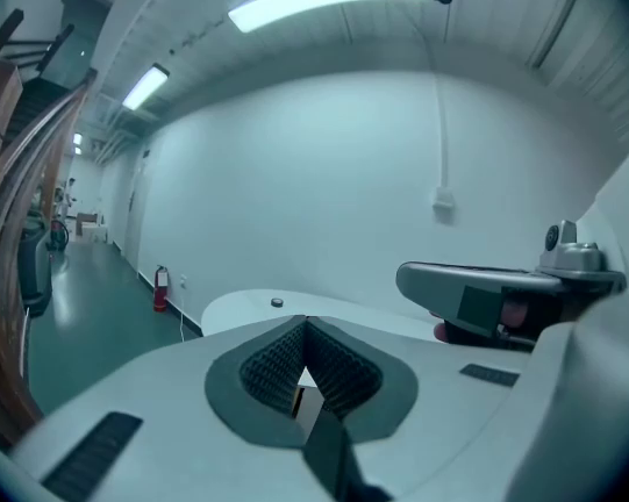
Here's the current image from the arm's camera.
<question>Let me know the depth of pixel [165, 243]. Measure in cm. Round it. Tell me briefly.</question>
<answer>Maybe 143 cm.</answer>
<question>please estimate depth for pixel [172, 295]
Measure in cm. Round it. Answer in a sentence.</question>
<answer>It's roughly 139 cm from the lens.</answer>
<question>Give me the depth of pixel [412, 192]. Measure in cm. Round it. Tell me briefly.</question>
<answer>Roughly 76 cm.</answer>
